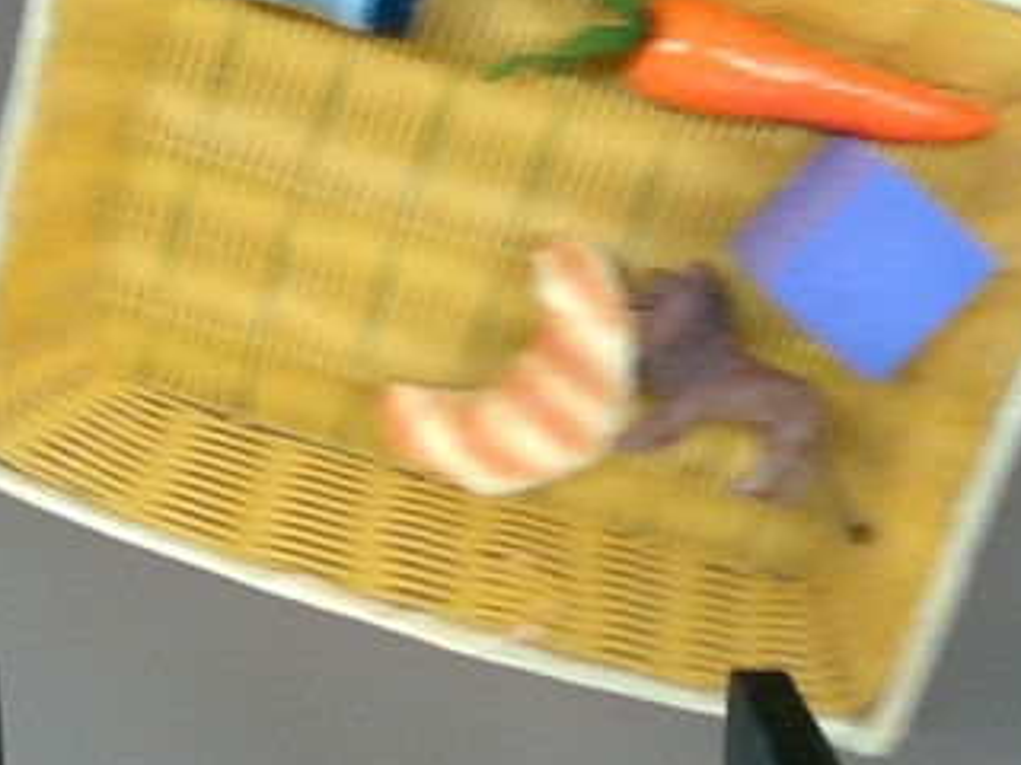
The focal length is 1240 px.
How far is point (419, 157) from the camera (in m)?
0.502
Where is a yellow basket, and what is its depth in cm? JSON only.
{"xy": [263, 211], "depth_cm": 51.0}
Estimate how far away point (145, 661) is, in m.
0.560
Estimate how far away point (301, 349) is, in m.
0.522
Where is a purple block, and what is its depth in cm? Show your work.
Location: (850, 243)
Endpoints: (789, 184), (936, 331)
Size in the image = sqrt((936 - 789)^2 + (331 - 184)^2) = 208 px
True size: about 7.6 cm
Depth = focal length * true size / size in the image = 1240 * 7.6 / 208 = 45.3 cm
